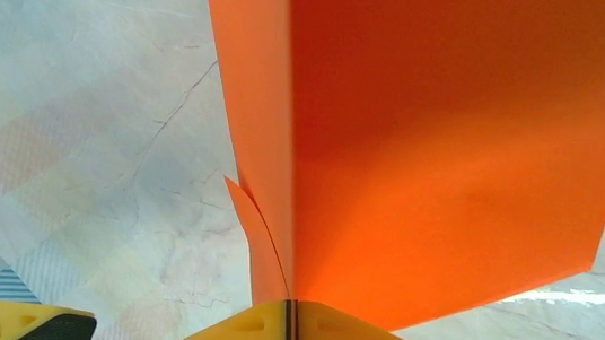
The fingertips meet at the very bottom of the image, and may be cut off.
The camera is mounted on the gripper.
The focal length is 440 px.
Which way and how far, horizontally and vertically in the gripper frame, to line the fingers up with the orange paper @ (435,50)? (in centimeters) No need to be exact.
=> The gripper should go 3 cm to the right and 5 cm up.
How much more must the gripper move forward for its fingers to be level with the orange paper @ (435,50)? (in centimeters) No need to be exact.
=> Approximately 2 cm.
